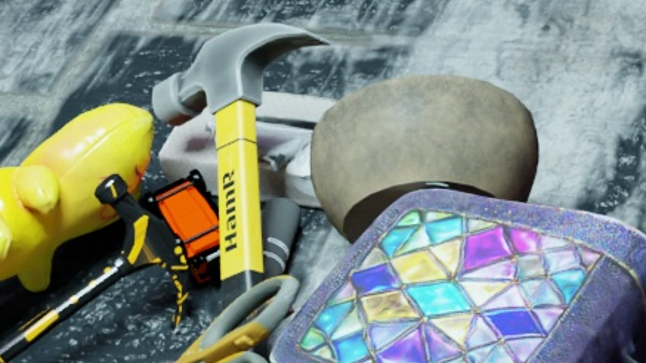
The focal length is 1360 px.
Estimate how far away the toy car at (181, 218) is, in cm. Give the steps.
Edge pixels: (161, 187), (217, 280)
Actual size ≈ 8.6 cm
Size in pixels = √((217 - 161)² + (280 - 187)²) = 109 px
Distance from the camera = focal length × actual size / size in pixels = 1360 × 8.6 / 109 = 107.3 cm
